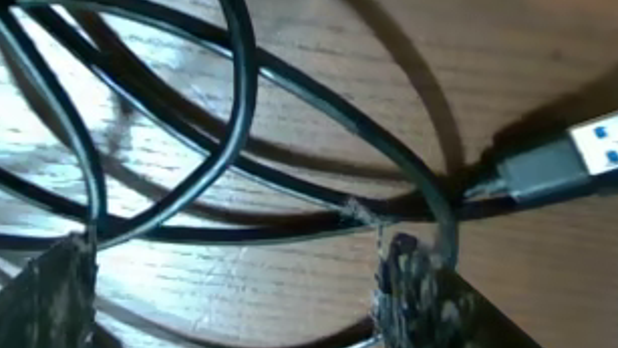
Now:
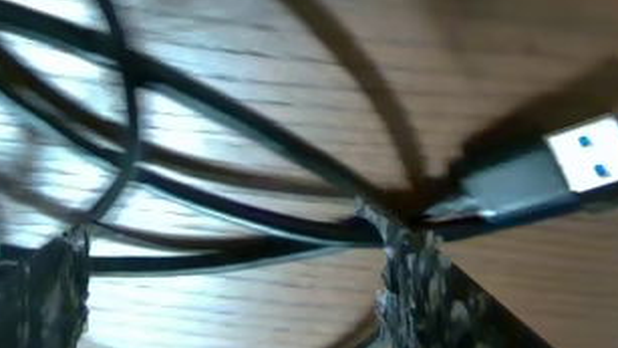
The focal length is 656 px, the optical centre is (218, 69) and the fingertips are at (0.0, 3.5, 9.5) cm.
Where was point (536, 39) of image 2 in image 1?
[560, 47]
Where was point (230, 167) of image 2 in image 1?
[299, 151]
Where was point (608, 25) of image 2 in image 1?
out of view
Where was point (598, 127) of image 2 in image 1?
[613, 121]
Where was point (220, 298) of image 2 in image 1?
[272, 269]
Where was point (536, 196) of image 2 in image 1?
[558, 178]
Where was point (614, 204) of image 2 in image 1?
out of view
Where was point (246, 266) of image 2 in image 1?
[299, 239]
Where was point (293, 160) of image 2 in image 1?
[353, 145]
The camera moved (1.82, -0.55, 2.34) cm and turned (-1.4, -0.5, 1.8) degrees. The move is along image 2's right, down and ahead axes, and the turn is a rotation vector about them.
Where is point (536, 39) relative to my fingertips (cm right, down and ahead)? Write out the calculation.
In image 1: (560, 47)
Lens distortion: small
With the camera's turn undone = (560, 47) rotated by (1.4, 0.5, -1.8) degrees = (567, 20)
Shift in x = 567 - 536 = 31 px
Pixels from centre = 567 - 218 = 349 px
Depth = (focal length * move right - pixels from centre * move ahead) / shift = (656 * 1.82 - 349 * 2.34) / 31 = (1193.92 - 816.66) / 31 = 377.26 / 31 = 12.2 cm
Right of the camera = (x - centre x) * depth / focal length = (536 - 218) * 12.2 / 656 = 5.9 cm
Down from the camera = (y - centre y) * depth / focal length = (39 - 69) * 12.2 / 656 = -0.6 cm
Offset = (right, down, depth) - fingertips = (5.9, -0.6, 12.2) - (0.0, 3.5, 9.5) = (5.9, -4.1, 2.7) cm
If I closed now, would that point be between the fingertips? no
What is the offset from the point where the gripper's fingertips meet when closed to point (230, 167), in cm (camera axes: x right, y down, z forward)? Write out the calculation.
In image 1: (299, 151)
Lens distortion: small
With the camera's turn undone = (299, 151) rotated by (1.4, 0.5, -1.8) degrees = (307, 132)
Shift in x = 307 - 230 = 77 px
Pixels from centre = 307 - 218 = 89 px
Depth = (focal length * move right - pixels from centre * move ahead) / shift = (656 * 1.82 - 89 * 2.34) / 77 = (1193.92 - 208.26) / 77 = 985.66 / 77 = 12.8 cm
Right of the camera = (x - centre x) * depth / focal length = (230 - 218) * 12.8 / 656 = 0.2 cm
Down from the camera = (y - centre y) * depth / focal length = (167 - 69) * 12.8 / 656 = 1.9 cm
Offset = (right, down, depth) - fingertips = (0.2, 1.9, 12.8) - (0.0, 3.5, 9.5) = (0.2, -1.6, 3.3) cm
If I closed now, would that point be between the fingertips? no
